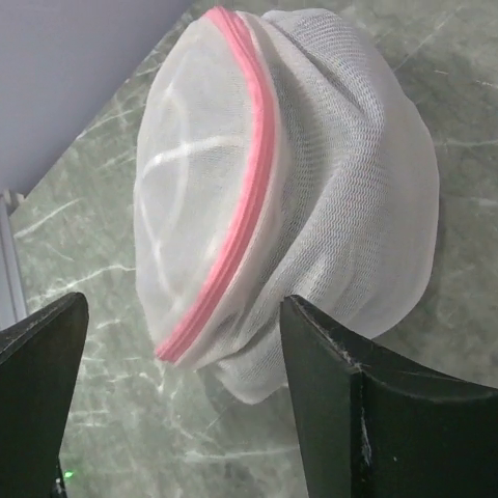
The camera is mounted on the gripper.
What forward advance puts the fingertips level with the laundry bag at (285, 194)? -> 3.4 cm
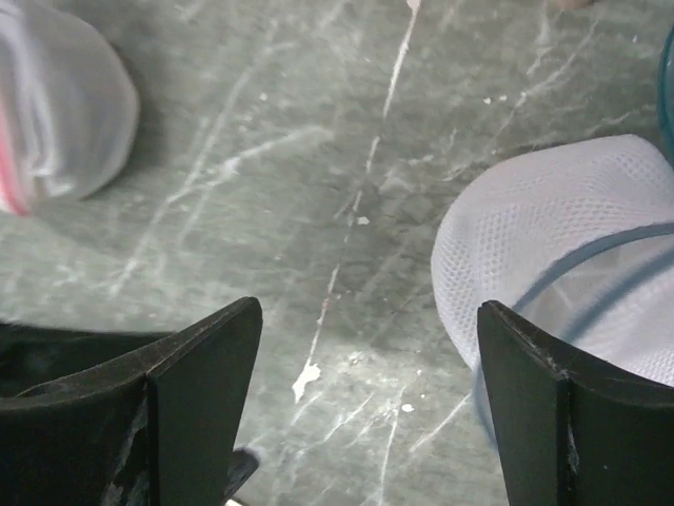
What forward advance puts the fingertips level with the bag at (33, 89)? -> 19.5 cm
